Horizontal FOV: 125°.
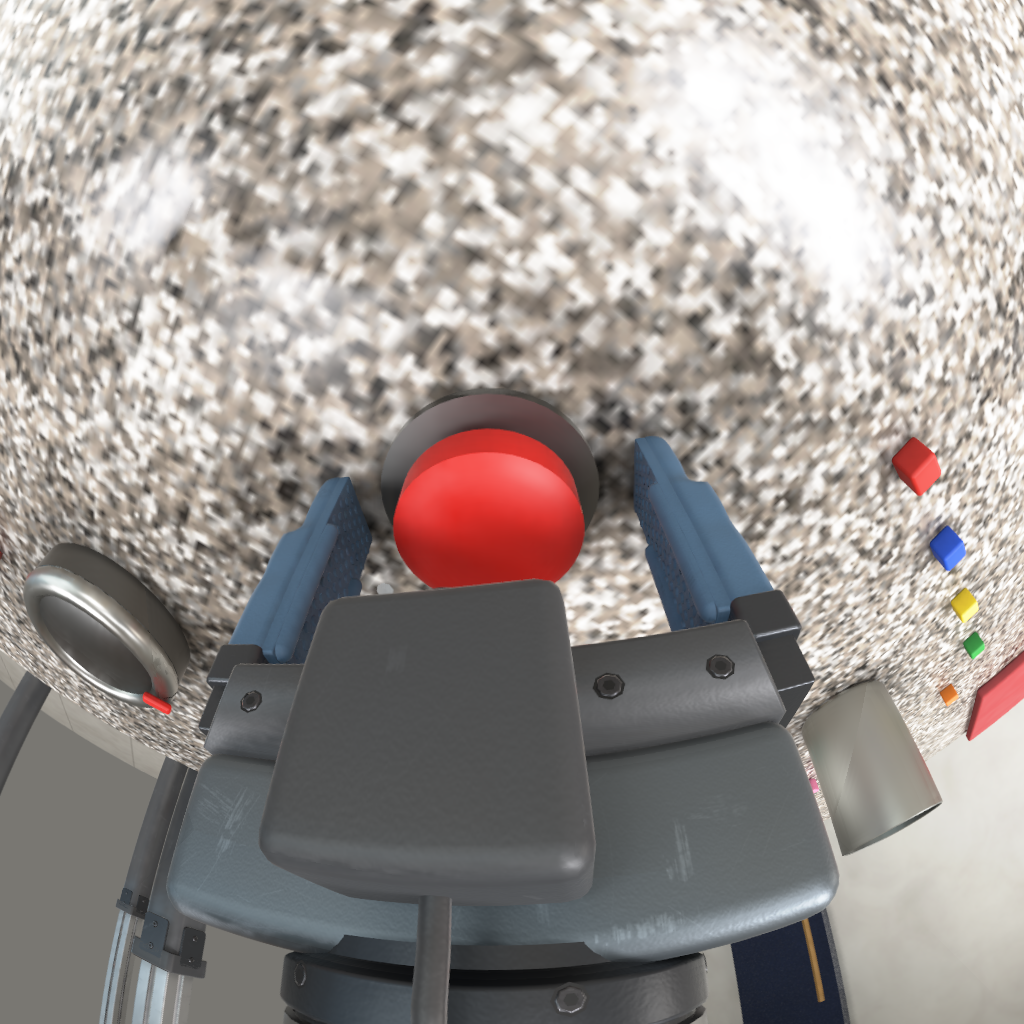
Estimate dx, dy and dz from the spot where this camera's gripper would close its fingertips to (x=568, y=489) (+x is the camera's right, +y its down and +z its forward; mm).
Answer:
(21, 1, -31)

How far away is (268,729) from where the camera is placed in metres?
0.065

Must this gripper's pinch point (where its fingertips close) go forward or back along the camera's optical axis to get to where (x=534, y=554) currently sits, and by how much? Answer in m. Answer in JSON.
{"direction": "back", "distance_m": 0.022}

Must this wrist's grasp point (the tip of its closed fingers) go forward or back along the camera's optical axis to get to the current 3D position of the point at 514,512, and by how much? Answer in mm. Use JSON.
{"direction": "back", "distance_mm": 31}

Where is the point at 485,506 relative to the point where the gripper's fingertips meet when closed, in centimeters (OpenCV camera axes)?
(-0.1, 0.6, -3.3)

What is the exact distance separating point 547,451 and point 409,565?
54 millimetres

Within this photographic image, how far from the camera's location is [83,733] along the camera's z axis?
2.255m

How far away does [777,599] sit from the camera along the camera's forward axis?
0.083 meters

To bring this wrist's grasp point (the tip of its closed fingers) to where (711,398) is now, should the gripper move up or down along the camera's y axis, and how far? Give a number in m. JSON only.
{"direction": "up", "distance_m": 0.029}

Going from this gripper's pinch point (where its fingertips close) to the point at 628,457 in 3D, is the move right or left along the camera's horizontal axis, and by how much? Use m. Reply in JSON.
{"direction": "right", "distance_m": 0.044}

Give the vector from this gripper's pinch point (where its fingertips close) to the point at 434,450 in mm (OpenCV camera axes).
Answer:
(-16, -10, -28)

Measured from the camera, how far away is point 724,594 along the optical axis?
0.089 meters

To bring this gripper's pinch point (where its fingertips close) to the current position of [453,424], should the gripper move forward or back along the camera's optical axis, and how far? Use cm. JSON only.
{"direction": "back", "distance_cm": 2.0}

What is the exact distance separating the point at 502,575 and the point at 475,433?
0.141 ft

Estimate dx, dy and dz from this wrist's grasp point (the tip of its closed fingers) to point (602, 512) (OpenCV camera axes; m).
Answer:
(0.038, 0.007, 0.006)

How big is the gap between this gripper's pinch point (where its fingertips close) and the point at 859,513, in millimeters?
160

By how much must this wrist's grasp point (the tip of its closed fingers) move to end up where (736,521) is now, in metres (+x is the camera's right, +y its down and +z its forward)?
(0.093, 0.011, 0.010)

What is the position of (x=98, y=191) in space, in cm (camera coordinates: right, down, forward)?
(-13.5, -10.4, 8.4)

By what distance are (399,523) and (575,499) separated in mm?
50

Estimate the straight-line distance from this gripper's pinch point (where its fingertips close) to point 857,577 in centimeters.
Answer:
18.8
